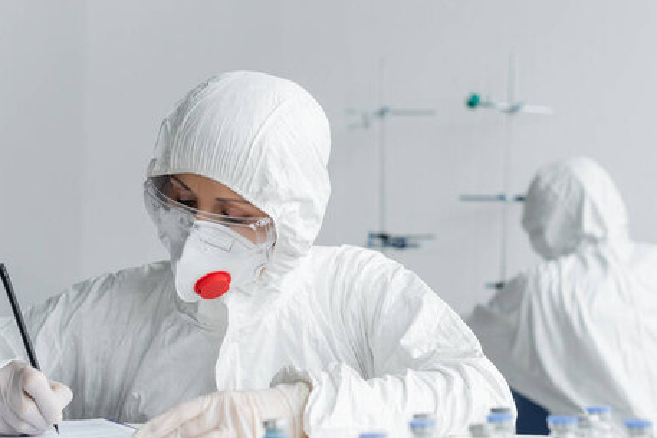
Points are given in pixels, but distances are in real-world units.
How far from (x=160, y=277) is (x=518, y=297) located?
1.55 meters

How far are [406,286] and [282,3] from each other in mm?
2804

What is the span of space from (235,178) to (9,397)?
44cm

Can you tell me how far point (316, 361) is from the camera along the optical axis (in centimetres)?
161

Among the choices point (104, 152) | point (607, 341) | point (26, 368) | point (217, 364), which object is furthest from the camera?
point (104, 152)

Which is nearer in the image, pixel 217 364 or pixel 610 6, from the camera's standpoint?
pixel 217 364

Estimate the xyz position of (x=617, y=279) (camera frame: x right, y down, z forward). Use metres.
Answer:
(0.81, 0.17, 2.87)

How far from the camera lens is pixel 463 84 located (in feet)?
13.5

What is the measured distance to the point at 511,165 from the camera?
4.04 meters

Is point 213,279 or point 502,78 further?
point 502,78

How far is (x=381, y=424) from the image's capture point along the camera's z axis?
123 centimetres

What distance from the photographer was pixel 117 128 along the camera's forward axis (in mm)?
3654

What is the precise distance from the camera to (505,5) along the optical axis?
4.09m

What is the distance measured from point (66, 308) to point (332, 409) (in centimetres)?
65

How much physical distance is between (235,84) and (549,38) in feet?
8.95

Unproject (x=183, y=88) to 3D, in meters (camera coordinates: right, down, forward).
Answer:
(-0.54, -0.48, 3.82)

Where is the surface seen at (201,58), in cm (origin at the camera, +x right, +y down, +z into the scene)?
(-48, -61, 390)

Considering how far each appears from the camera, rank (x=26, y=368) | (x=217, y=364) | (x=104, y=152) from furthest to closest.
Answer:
(x=104, y=152) > (x=217, y=364) > (x=26, y=368)

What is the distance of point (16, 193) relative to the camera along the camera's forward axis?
311 centimetres

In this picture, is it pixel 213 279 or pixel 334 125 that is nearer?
pixel 213 279

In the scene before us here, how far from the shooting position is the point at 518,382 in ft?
9.96

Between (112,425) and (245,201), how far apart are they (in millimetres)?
378

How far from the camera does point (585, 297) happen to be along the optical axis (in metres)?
2.85
